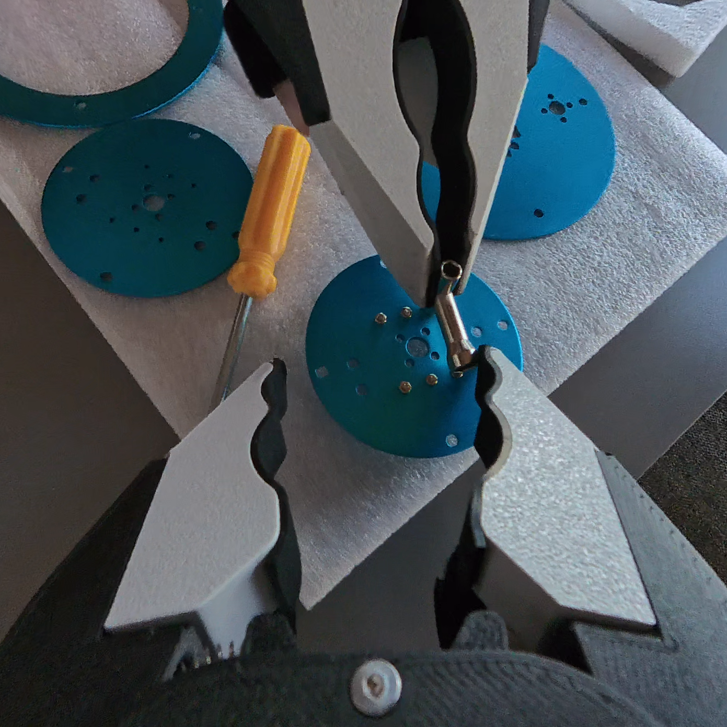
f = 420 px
Depth to the white foam sheet seen at (614, 261), please. (Unit: metres) Answer: 0.186
Depth to the spot at pixel (724, 263), please. (Unit: metres) Answer: 0.191
Depth to the yellow-handled screwdriver seen at (269, 212), please. (Unit: metres) Answer: 0.164
